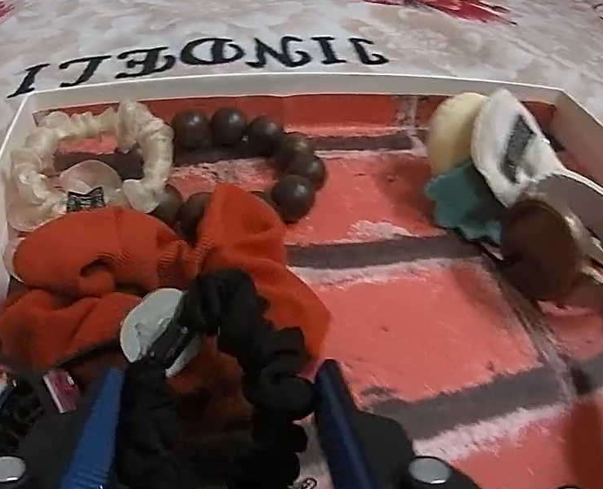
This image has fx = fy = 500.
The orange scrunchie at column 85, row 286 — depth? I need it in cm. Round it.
14 cm
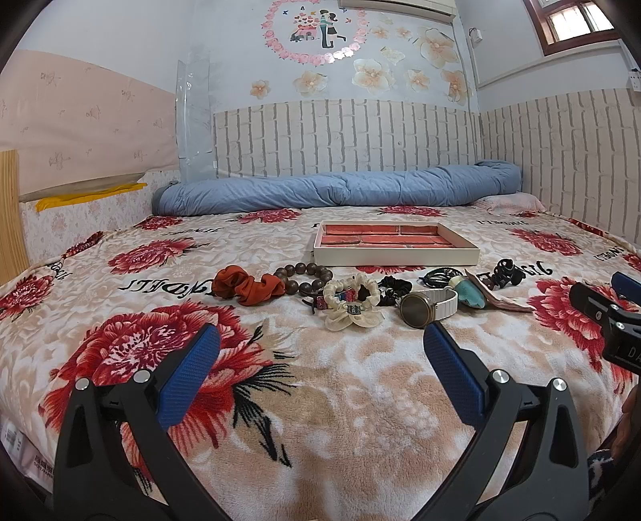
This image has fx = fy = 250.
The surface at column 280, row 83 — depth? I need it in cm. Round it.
127 cm
